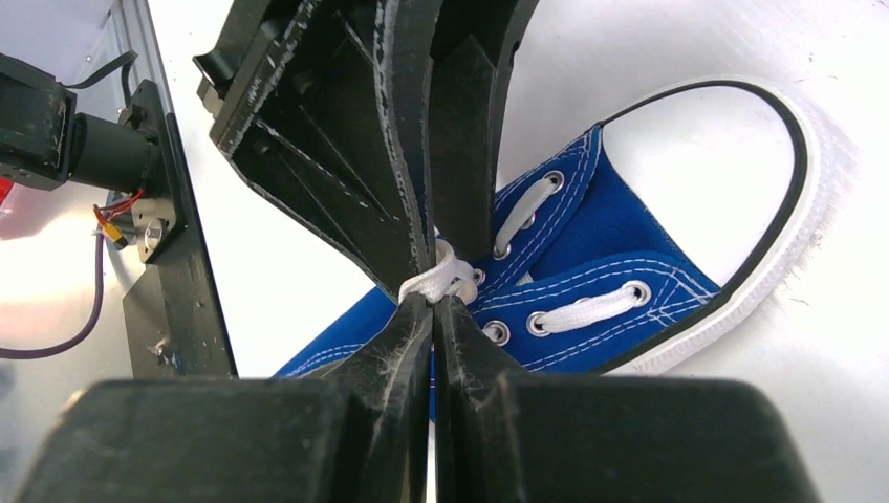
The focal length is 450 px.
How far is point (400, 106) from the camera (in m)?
0.109
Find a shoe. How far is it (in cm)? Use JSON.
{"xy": [655, 225], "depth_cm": 14.7}
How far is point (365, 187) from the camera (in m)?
0.139
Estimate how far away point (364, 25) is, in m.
0.108
